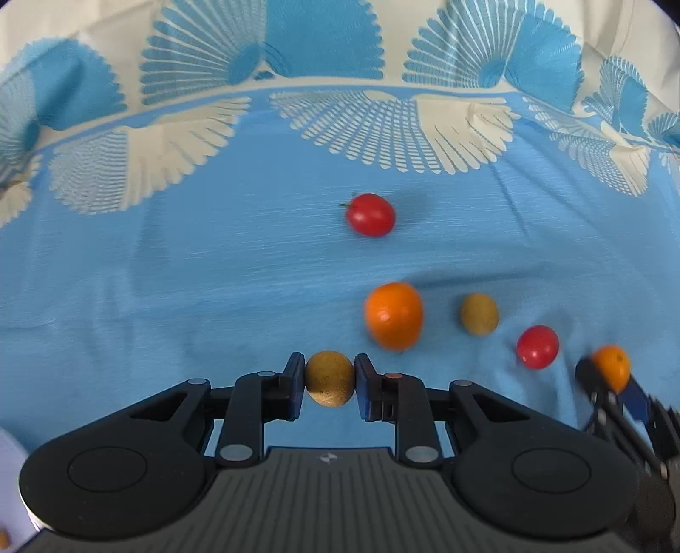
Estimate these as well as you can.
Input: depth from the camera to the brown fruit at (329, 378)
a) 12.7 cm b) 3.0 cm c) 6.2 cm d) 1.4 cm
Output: a
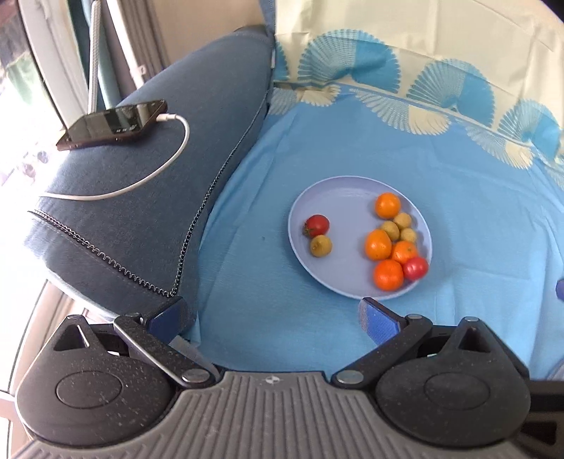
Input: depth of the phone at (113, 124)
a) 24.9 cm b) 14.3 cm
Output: a
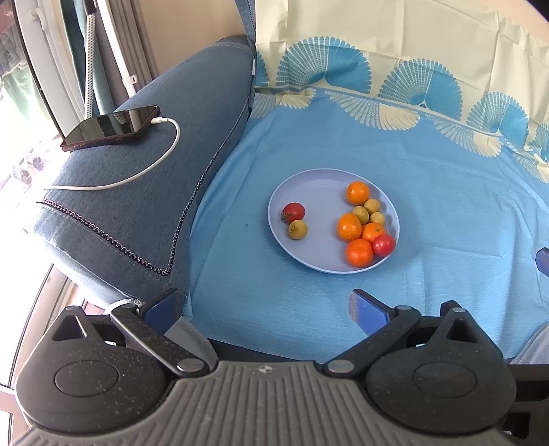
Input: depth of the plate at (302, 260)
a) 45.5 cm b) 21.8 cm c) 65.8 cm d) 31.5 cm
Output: d
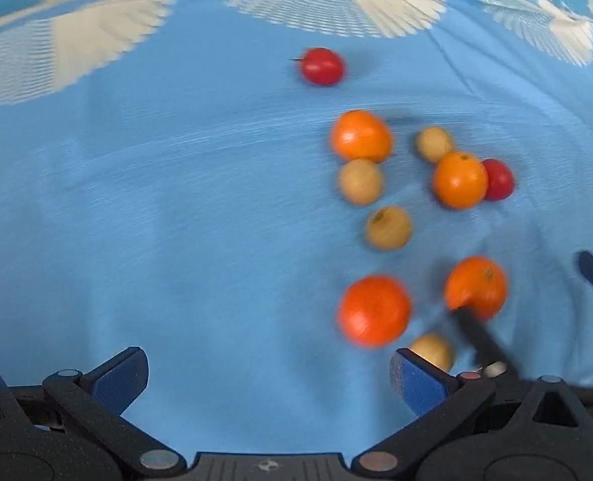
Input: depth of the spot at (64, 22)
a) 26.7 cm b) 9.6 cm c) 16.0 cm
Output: a
